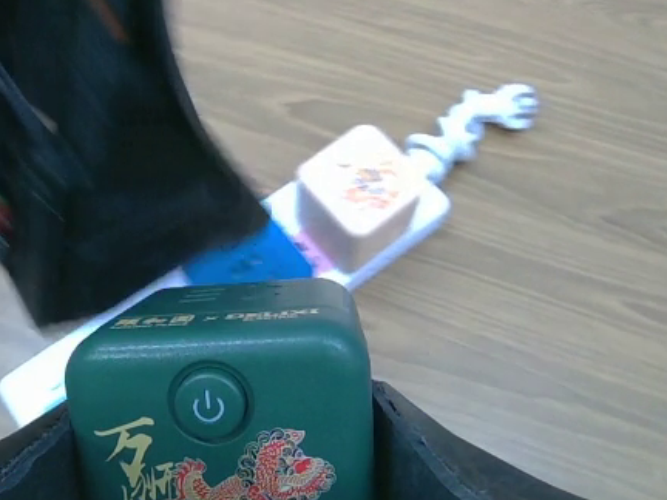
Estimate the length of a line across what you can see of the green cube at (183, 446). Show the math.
Real span ≈ 5.4 cm
Endpoints: (78, 450), (371, 439)
Span in the image = √((371 - 78)² + (450 - 439)²) = 293 px
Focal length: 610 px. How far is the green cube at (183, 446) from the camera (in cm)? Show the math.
Distance from the camera = focal length × real span / span in the image = 610 × 5.4 / 293 = 11.2 cm
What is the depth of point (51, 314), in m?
0.143
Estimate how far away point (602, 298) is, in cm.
40.2
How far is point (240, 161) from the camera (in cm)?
44.8
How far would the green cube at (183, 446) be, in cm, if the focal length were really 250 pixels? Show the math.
Distance from the camera = focal length × real span / span in the image = 250 × 5.4 / 293 = 4.6 cm
